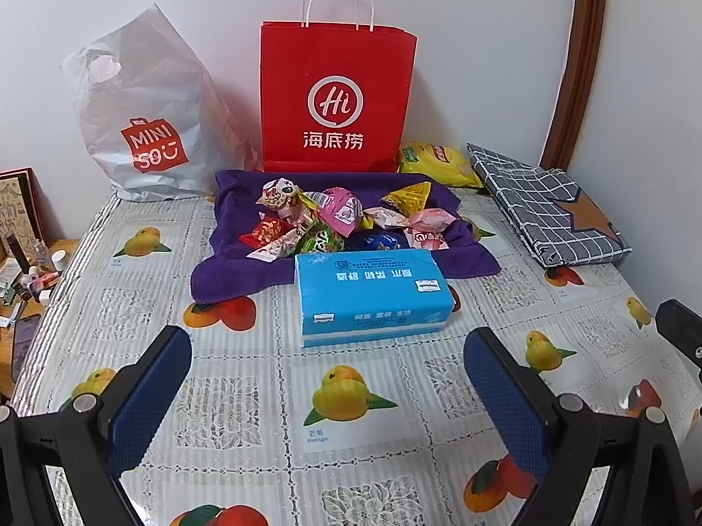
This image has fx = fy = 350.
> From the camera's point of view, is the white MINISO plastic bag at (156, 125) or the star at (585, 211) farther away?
the star
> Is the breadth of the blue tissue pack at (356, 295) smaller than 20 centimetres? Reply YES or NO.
YES
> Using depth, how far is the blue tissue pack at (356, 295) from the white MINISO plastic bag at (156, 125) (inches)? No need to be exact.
14 inches
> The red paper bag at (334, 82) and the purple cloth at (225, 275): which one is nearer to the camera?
the purple cloth
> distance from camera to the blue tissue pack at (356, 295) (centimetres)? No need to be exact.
33 centimetres
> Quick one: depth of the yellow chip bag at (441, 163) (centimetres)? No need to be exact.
62 centimetres
